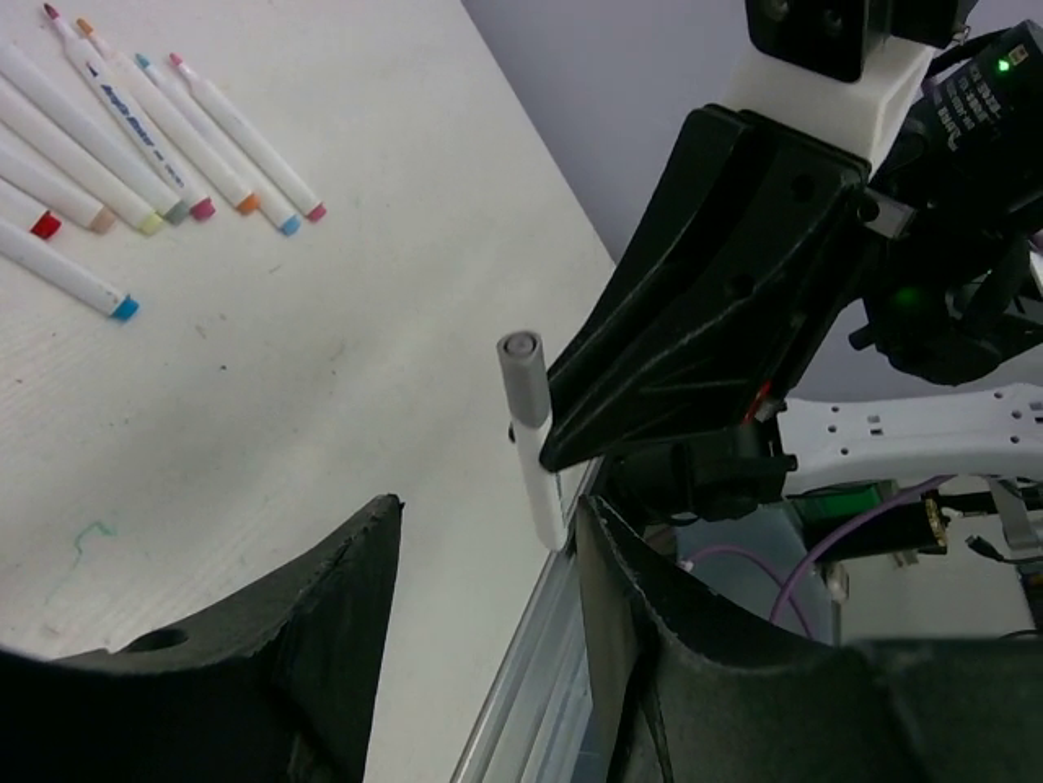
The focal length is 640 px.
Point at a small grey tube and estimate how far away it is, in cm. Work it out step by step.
Pixel: (519, 351)
Edge pixels: (504, 383), (546, 377)
Apparent size = √((546 - 504)² + (383 - 377)²) = 42 px
Real size ≈ 1.2 cm
Distance from the camera = focal length × real size / apparent size = 640 × 1.2 / 42 = 18.3 cm
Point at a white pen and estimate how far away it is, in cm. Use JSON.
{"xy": [212, 98], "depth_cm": 35.1}
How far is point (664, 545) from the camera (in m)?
0.613
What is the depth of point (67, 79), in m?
0.297
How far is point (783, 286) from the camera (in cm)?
19.8
